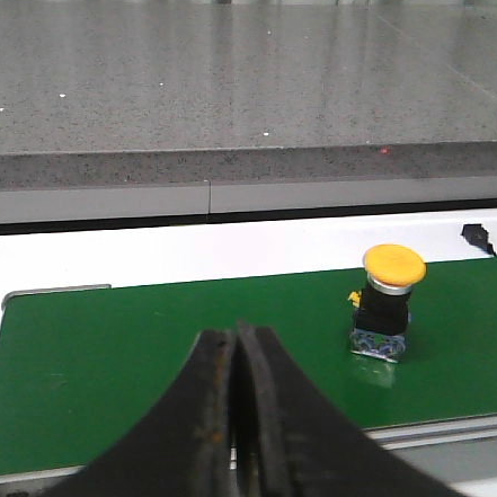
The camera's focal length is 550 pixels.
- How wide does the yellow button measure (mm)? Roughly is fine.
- 37mm
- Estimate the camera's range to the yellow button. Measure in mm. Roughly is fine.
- 349mm
